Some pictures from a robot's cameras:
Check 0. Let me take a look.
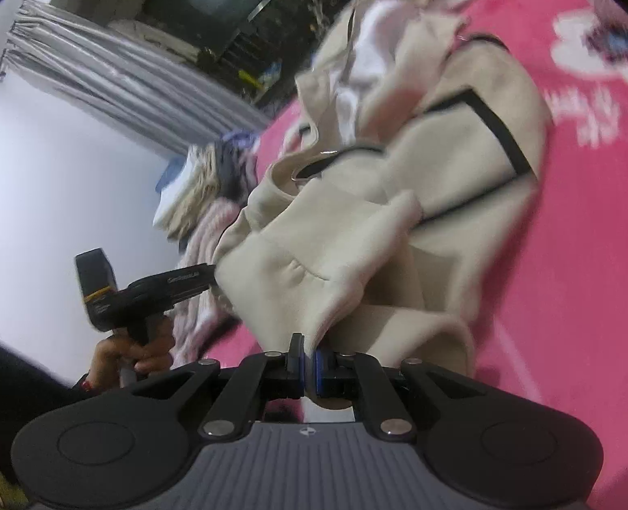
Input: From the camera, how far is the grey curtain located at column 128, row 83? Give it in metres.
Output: It's 1.37 m away.
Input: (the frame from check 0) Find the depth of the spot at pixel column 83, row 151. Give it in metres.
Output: The spot at pixel column 83, row 151 sits about 1.41 m away.
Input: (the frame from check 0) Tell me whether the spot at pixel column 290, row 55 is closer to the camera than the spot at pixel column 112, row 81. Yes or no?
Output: No
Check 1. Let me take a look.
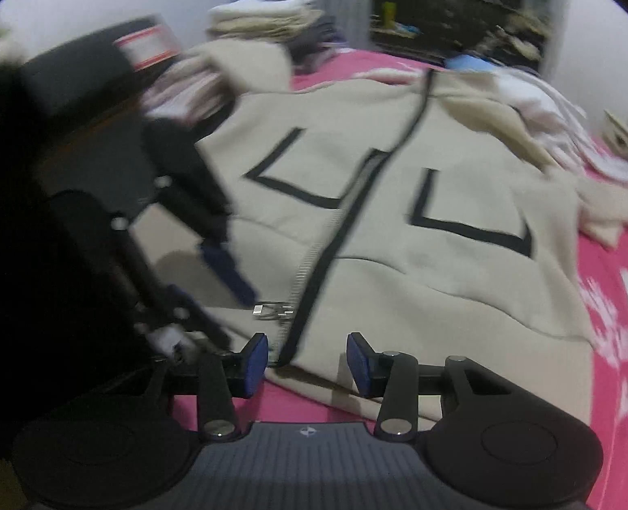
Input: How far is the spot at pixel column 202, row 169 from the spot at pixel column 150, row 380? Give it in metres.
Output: About 0.14 m.
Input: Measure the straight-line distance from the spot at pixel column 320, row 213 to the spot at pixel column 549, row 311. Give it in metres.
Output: The distance is about 0.21 m.
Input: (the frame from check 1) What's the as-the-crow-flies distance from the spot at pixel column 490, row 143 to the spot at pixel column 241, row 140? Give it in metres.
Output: That's roughly 0.34 m.
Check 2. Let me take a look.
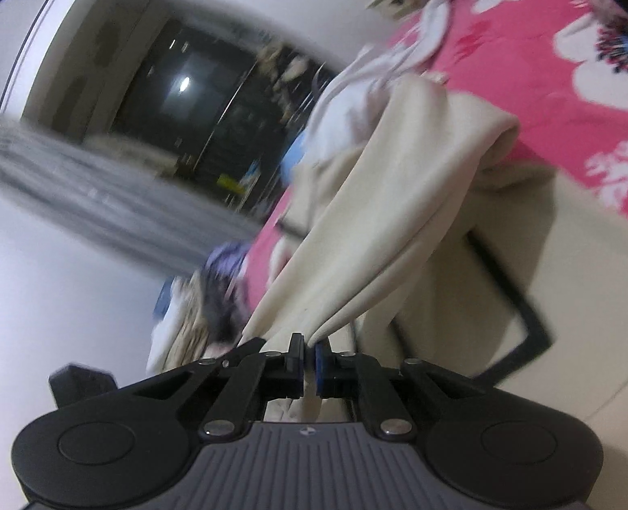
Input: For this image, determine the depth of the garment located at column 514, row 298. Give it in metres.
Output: 0.17 m.
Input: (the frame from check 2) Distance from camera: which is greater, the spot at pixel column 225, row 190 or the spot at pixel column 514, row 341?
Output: The more distant is the spot at pixel column 225, row 190.
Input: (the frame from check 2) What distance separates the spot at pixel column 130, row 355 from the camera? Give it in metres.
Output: It's roughly 1.32 m from the lens.
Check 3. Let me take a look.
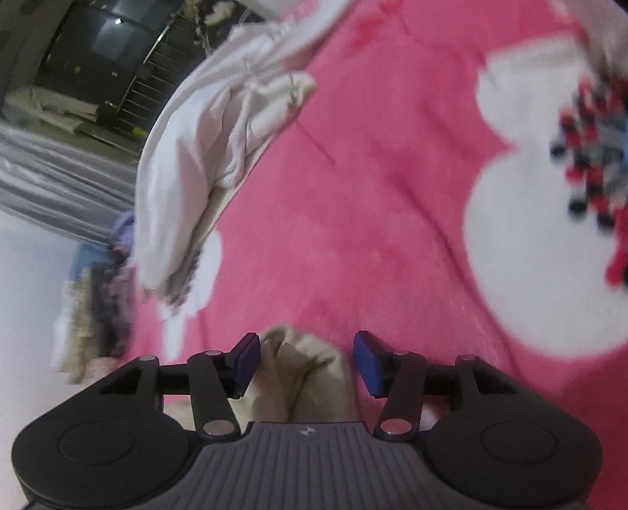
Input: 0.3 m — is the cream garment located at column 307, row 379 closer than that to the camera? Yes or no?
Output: Yes
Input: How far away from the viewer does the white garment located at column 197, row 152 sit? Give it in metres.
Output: Its depth is about 0.32 m.
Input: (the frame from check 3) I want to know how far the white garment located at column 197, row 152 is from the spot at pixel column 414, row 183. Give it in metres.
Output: My estimate is 0.27 m.
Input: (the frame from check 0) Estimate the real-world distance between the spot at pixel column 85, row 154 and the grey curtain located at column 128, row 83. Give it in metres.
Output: About 0.52 m apart.
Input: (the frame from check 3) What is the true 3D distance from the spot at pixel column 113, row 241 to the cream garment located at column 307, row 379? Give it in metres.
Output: They're about 1.41 m apart.
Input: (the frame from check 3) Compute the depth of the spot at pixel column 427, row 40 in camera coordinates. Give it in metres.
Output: Its depth is about 0.19 m.
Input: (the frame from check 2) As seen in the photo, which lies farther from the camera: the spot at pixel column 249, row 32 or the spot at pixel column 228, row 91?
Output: That would be the spot at pixel column 228, row 91.
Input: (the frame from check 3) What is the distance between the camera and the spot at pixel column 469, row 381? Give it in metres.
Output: It's about 0.07 m away.
